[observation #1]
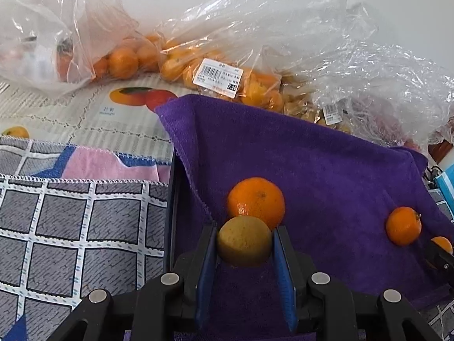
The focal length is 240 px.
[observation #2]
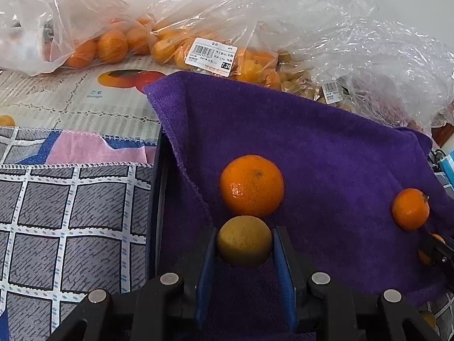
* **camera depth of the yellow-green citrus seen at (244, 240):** 10.3 cm
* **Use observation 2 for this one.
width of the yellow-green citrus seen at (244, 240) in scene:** 2.5 cm
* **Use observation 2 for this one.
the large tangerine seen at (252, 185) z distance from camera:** 14.2 cm
